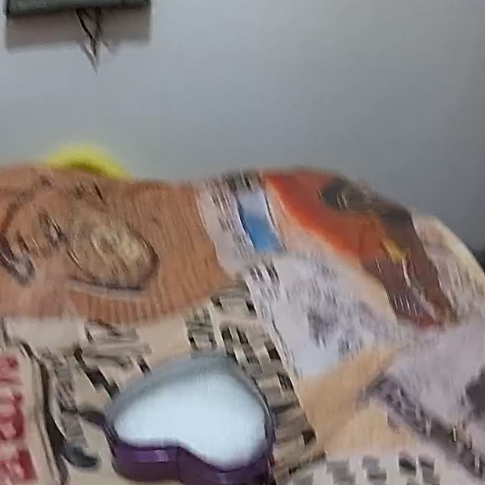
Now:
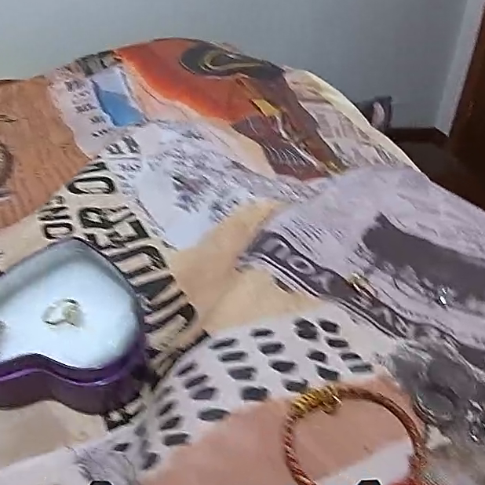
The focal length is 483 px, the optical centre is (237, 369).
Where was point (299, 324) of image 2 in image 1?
[402, 459]
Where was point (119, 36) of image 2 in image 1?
[262, 154]
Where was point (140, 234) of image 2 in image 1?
[273, 358]
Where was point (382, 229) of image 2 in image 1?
[483, 382]
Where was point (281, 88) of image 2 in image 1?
[408, 233]
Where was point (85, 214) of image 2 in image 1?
[226, 330]
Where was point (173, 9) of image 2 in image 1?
[313, 135]
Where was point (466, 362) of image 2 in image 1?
out of view
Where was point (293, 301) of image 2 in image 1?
[399, 439]
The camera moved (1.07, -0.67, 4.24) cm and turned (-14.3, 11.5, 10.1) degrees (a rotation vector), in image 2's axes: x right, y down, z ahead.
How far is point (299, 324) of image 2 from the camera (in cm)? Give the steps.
Same point in image 1: (402, 459)
Lens distortion: too large to triangulate
Depth ~ 22.9 cm
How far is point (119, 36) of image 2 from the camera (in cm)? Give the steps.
Same point in image 1: (262, 154)
Lens distortion: too large to triangulate
Depth ~ 112.0 cm
